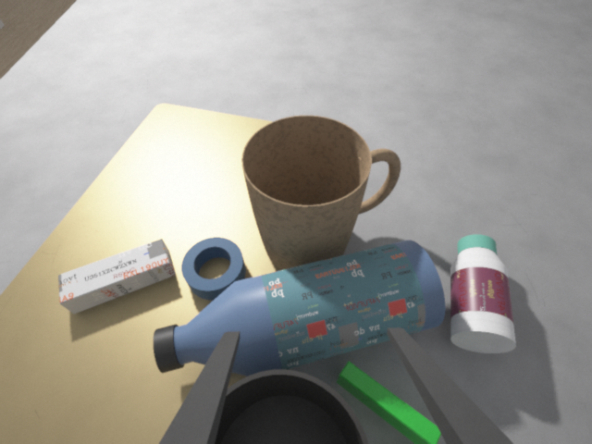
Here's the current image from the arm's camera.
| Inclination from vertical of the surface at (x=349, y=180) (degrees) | 3° |
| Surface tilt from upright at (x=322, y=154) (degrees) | 2° |
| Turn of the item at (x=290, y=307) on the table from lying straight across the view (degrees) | 15° |
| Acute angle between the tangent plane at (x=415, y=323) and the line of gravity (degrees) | 20° |
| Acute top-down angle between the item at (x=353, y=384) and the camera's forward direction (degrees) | 52° |
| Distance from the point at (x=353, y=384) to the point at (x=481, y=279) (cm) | 12.4 cm |
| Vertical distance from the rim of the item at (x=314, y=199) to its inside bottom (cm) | 10.2 cm |
